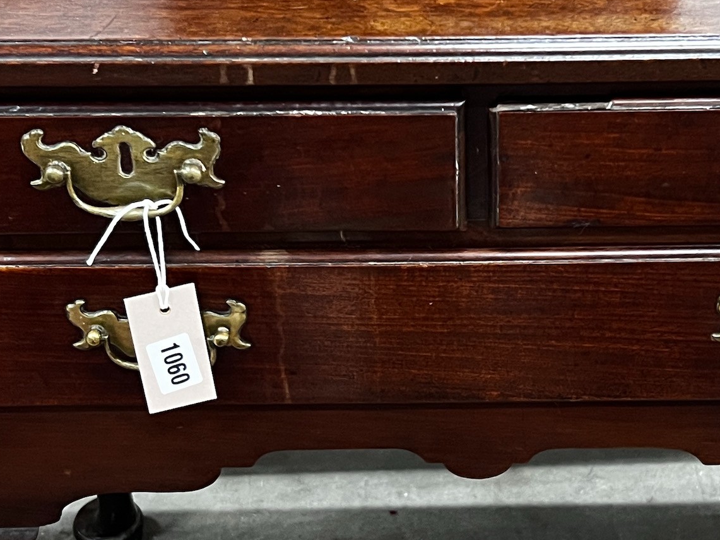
Query: how long the white auction tag in real life
Answer in centimetres.
Result: roughly 5.9 cm
Query: Quick one: is the white string tie under 9 cm wide?
Result: yes
Query: Camera-to-dark wooden furniture at 488,144 range, in centimetres?
Result: roughly 89.3 cm
Query: Tell me how wide the white auction tag is. Answer in centimetres.
Result: roughly 3.6 cm
